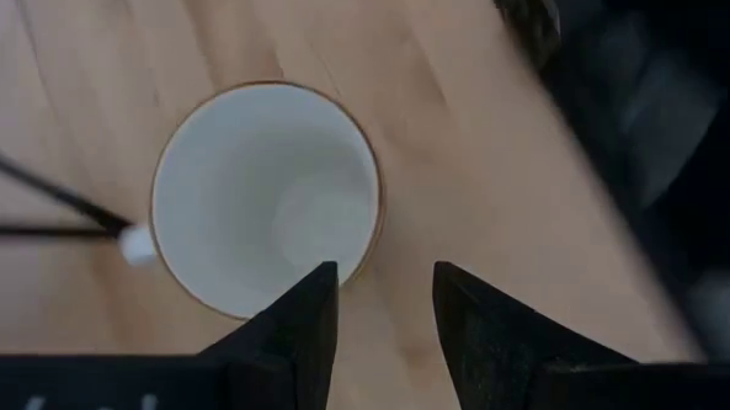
Tell me whether the jaws would still fall short of the handle once pushed 3.8 inches along their axis.
Answer: no
Where's the handle relative to the claw, left or right?
Answer: left
